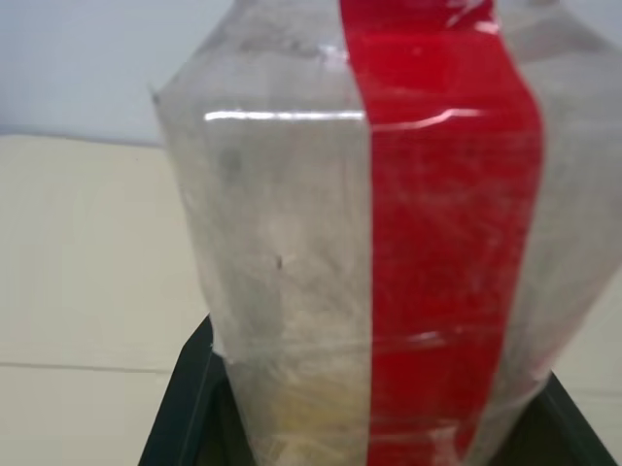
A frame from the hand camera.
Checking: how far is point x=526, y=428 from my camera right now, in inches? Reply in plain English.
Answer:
Point x=526, y=428 appears at a camera distance of 2.7 inches.
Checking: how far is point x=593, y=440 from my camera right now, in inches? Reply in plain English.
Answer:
Point x=593, y=440 appears at a camera distance of 2.4 inches.
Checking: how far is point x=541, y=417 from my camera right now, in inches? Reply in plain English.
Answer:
Point x=541, y=417 appears at a camera distance of 2.6 inches.
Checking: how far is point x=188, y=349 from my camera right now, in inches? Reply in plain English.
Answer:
Point x=188, y=349 appears at a camera distance of 2.9 inches.
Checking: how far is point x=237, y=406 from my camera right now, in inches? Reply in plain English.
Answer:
Point x=237, y=406 appears at a camera distance of 2.6 inches.
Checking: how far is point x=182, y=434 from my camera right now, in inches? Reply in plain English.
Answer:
Point x=182, y=434 appears at a camera distance of 2.2 inches.
